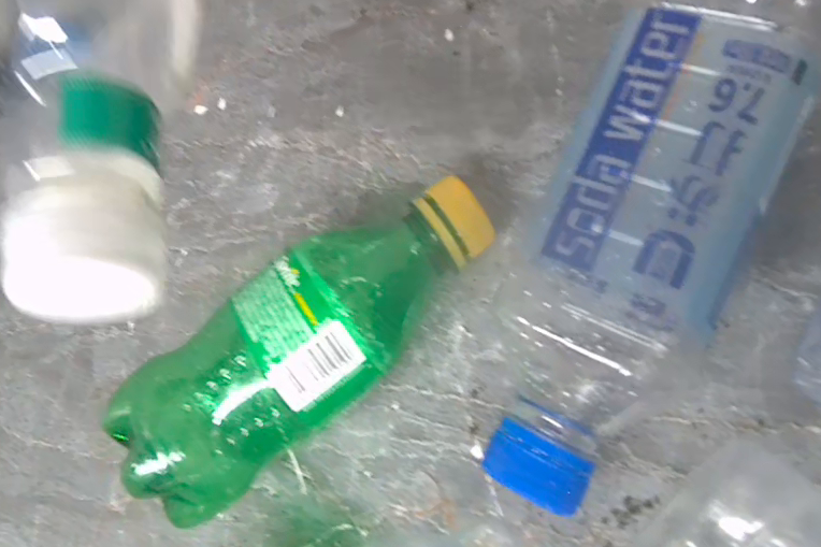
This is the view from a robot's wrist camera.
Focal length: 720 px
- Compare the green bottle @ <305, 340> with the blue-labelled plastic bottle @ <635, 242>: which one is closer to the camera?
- The blue-labelled plastic bottle.
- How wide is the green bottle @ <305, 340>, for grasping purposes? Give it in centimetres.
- Around 5.4 cm.
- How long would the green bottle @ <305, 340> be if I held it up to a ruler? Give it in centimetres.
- Around 16.3 cm.
